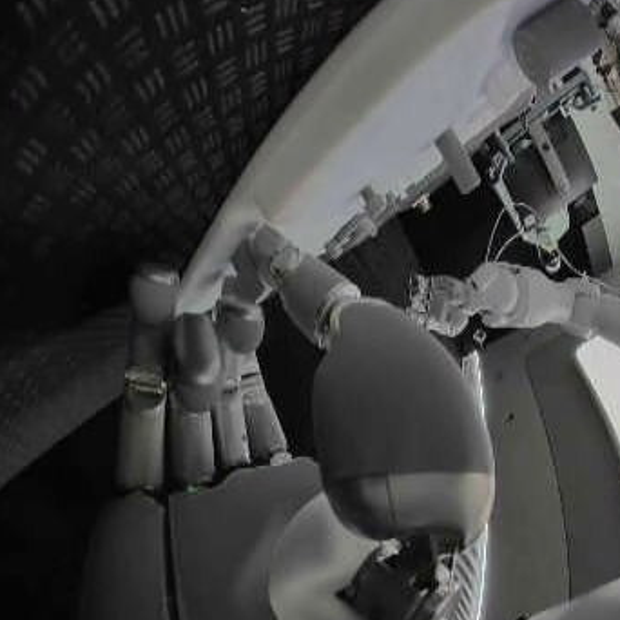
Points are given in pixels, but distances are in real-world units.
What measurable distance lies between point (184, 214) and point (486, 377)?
302.0 cm

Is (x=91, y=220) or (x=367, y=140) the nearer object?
(x=91, y=220)

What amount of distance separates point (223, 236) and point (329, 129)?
0.195ft

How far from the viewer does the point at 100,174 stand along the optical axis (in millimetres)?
41

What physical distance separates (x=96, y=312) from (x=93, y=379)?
0.08 m

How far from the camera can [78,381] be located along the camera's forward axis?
10.4 cm

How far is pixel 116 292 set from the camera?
8.1 centimetres

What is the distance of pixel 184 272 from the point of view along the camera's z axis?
116 millimetres

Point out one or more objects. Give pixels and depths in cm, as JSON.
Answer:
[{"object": "board", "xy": [410, 87], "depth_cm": 6.0}]

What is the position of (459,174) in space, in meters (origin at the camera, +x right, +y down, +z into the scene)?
(0.104, -0.075, 0.143)

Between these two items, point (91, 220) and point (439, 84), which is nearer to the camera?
point (91, 220)

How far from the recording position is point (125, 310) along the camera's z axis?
0.319ft

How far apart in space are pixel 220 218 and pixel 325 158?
49 mm

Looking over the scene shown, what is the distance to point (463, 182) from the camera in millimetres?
143

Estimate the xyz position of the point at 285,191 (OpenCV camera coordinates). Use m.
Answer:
(-0.008, -0.033, 0.080)

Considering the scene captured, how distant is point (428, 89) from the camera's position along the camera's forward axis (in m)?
0.07

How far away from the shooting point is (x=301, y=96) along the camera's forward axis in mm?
65
